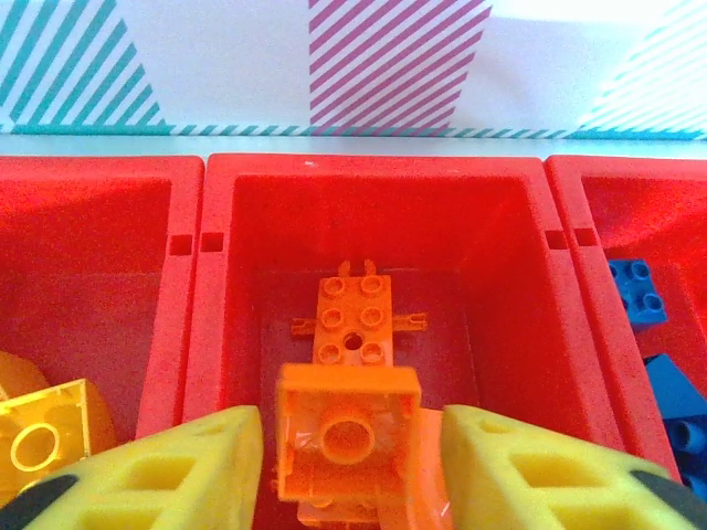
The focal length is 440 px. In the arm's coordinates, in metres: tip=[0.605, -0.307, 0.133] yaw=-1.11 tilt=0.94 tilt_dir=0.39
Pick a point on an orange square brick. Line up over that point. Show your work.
Orange square brick: pixel (348, 425)
Spot straight below the gripper: (350, 430)
Offset right in the image ≈ 0.000 m
Offset up in the image ≈ 0.001 m
Image right, in the arm's axes = (cos(yaw), sin(yaw)) = (cos(-1.11), sin(-1.11)) = (0.445, -0.896)
Image up, in the arm's axes = (-sin(yaw), cos(yaw)) = (0.896, 0.445)
Move = offset right · image right + offset up · image up = 0.000 · (0.445, -0.896) + 0.001 · (0.896, 0.445) = (0.001, 0.000) m
Target = tip + move = (0.605, -0.307) + (0.001, 0.000) = (0.606, -0.307) m
Length of the move = √(0.001² + 0.000²) = 0.001 m
Already lined up (within 0.02 m)? 0.001 < 0.02, so yes
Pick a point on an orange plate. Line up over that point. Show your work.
Orange plate: pixel (354, 318)
Spot straight below the gripper: (350, 430)
Offset right in the image ≈ 0.009 m
Offset up in the image ≈ 0.051 m
Image right, in the arm's axes = (cos(yaw), sin(yaw)) = (cos(-1.11), sin(-1.11)) = (0.445, -0.896)
Image up, in the arm's axes = (-sin(yaw), cos(yaw)) = (0.896, 0.445)
Move = offset right · image right + offset up · image up = 0.009 · (0.445, -0.896) + 0.051 · (0.896, 0.445) = (0.050, 0.015) m
Target = tip + move = (0.605, -0.307) + (0.050, 0.015) = (0.655, -0.292) m
Length of the move = √(0.050² + 0.015²) = 0.052 m
Already lined up (within 0.02 m)? 0.052 ≥ 0.02, so no
